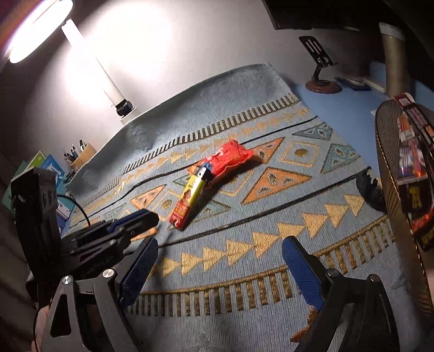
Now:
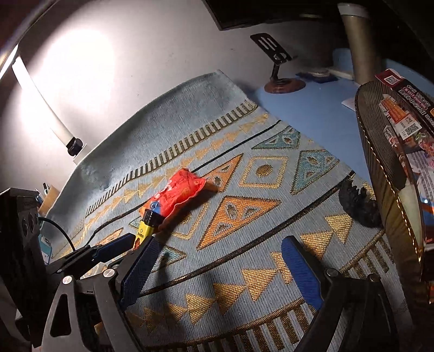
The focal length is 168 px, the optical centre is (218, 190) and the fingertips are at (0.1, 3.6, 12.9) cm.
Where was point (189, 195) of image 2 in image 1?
[238, 161]
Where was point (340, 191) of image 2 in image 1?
[357, 179]
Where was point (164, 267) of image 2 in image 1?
[208, 217]
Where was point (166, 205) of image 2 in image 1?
[217, 166]
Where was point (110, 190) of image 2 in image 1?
[154, 151]
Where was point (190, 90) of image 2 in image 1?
[241, 75]
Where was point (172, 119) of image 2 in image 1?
[223, 97]
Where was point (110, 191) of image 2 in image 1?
[154, 152]
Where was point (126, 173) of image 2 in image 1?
[172, 138]
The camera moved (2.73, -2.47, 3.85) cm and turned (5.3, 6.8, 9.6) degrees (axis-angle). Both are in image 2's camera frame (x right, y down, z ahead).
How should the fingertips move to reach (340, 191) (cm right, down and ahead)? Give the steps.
Match in image 1: (357, 179)
Lens distortion: too large to triangulate
Depth by eye ≈ 11.4 cm
Right of the camera ≈ 10.2 cm
Down from the camera ≈ 0.1 cm
From the fingertips = (right, down, depth) − fingertips = (10.2, 0.1, 11.4) − (0.1, 3.6, 12.9) = (10.1, -3.5, -1.5) cm
If I closed now, would that point be between the fingertips? no
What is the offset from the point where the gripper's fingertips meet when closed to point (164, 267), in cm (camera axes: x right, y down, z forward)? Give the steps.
Match in image 1: (208, 217)
Lens distortion: too large to triangulate
Depth by eye ≈ 15.1 cm
Right of the camera ≈ -5.5 cm
Down from the camera ≈ 7.8 cm
From the fingertips = (right, down, depth) − fingertips = (-5.5, 7.8, 15.1) − (0.1, 3.6, 12.9) = (-5.6, 4.2, 2.2) cm
If I closed now, would that point be between the fingertips? no
